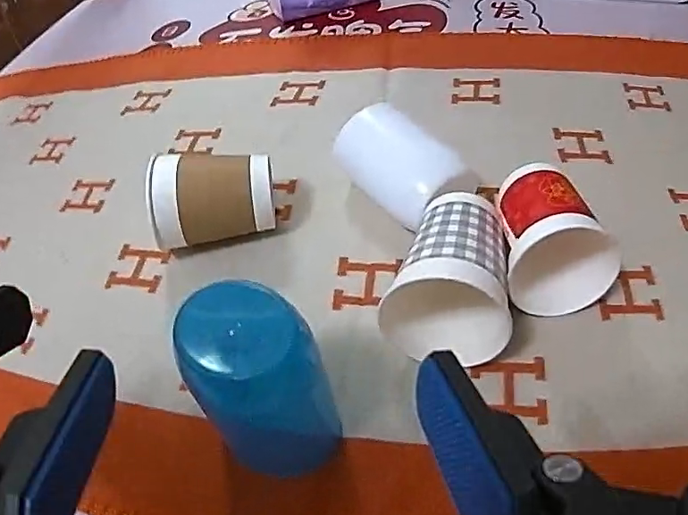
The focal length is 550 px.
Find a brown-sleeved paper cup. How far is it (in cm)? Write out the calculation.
Location: (212, 199)
Endpoints: (145, 204), (272, 188)
Size in pixels = sqrt((272 - 145)^2 + (204 - 188)^2) = 128 px
Physical size ≈ 8.7 cm
Depth = focal length * physical size / size in pixels = 550 * 8.7 / 128 = 37.4 cm
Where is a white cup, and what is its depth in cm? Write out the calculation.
Location: (398, 163)
Endpoints: (372, 199), (429, 134)
Size in pixels = sqrt((429 - 372)^2 + (199 - 134)^2) = 86 px
Physical size ≈ 6.0 cm
Depth = focal length * physical size / size in pixels = 550 * 6.0 / 86 = 38.4 cm
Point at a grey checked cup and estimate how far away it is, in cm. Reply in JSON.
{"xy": [451, 275], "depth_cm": 25.6}
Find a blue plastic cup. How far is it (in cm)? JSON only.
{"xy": [258, 386], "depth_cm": 21.2}
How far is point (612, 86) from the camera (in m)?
0.440
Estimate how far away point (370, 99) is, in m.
0.498
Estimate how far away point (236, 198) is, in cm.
37.1
